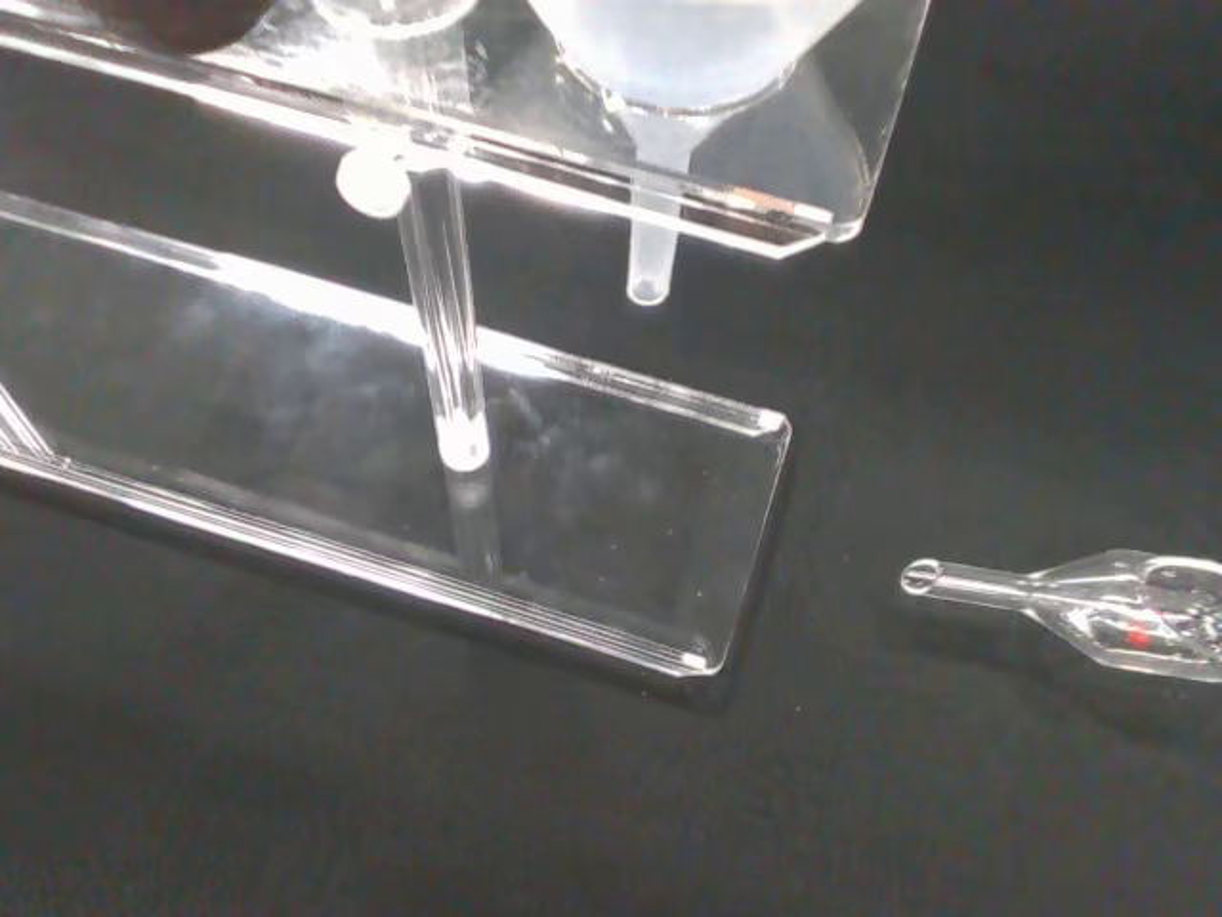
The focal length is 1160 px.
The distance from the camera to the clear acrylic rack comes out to 38.6 centimeters.
